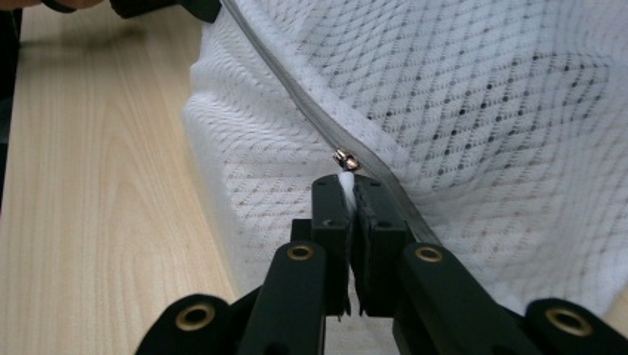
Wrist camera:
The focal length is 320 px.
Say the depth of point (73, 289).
6.1 inches
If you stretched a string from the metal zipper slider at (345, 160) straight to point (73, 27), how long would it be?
13.6 inches
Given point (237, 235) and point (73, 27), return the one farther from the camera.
point (73, 27)
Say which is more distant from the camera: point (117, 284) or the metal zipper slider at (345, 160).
point (117, 284)
